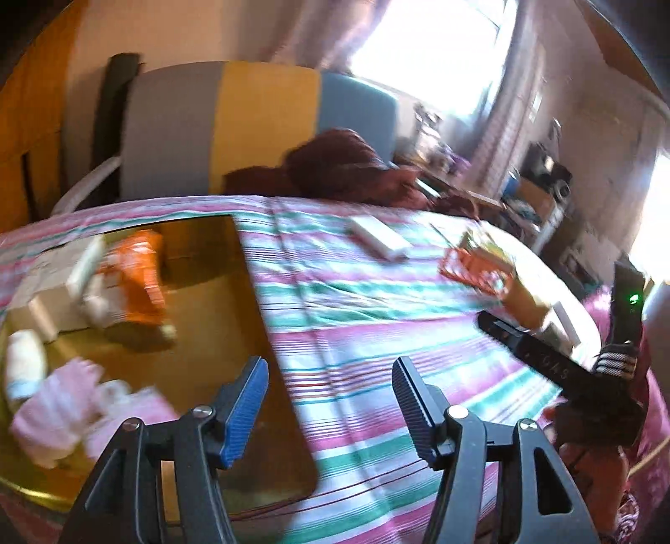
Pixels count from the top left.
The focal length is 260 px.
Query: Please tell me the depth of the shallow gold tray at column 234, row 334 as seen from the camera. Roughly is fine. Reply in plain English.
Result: In this image, the depth of the shallow gold tray at column 234, row 334 is roughly 22 centimetres.
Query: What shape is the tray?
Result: Rectangular with rounded corners
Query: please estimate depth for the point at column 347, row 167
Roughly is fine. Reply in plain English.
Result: The point at column 347, row 167 sits 47 centimetres from the camera.
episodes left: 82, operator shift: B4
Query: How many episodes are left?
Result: 82 episodes
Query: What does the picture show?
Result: A robot gripper reaches over a striped cloth with a tray of small items on the left, while a hand holds another black gripper device on the right.
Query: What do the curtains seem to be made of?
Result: They seem to be made of fabric.
